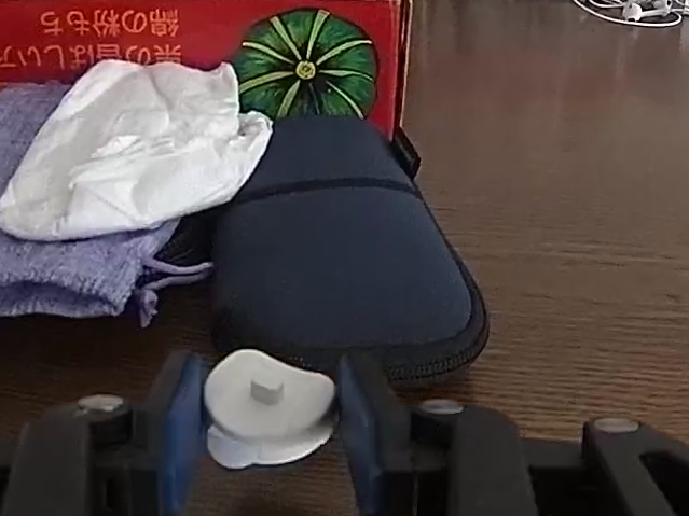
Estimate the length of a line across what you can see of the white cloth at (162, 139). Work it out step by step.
True size ≈ 8.2 cm
Edges: (22, 159), (270, 125)
Size in pixels = √((270 - 22)² + (159 - 125)²) = 250 px
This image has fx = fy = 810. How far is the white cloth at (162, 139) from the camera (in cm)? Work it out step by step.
Depth = focal length × true size / size in pixels = 810 × 8.2 / 250 = 26.6 cm
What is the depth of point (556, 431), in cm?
18.7
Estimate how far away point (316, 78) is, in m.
0.309
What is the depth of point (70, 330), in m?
0.228
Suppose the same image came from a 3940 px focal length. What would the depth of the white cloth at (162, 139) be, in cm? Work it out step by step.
Depth = focal length × true size / size in pixels = 3940 × 8.2 / 250 = 129.2 cm
